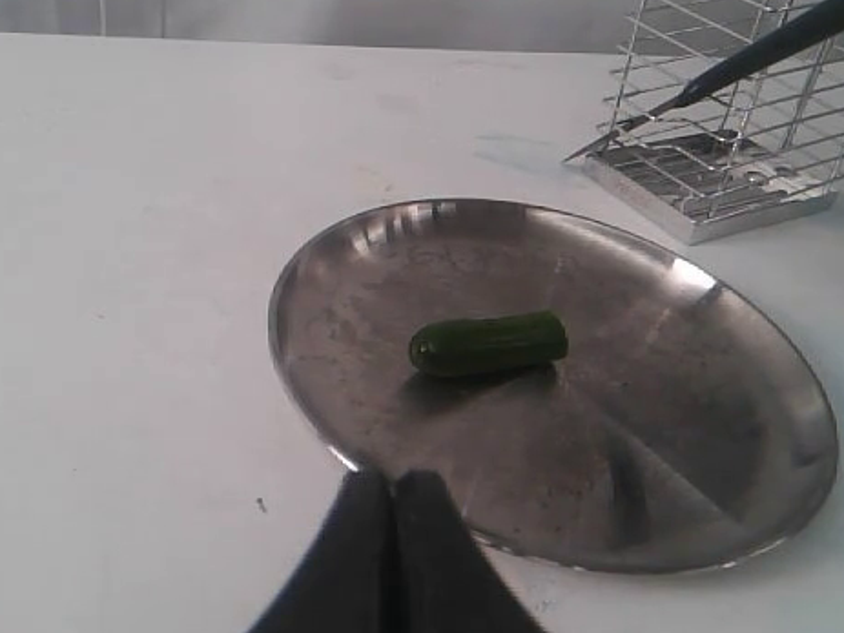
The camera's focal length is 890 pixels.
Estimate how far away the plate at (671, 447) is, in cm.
38.2
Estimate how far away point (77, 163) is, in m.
0.515
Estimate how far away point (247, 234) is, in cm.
47.9
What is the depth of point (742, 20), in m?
0.893
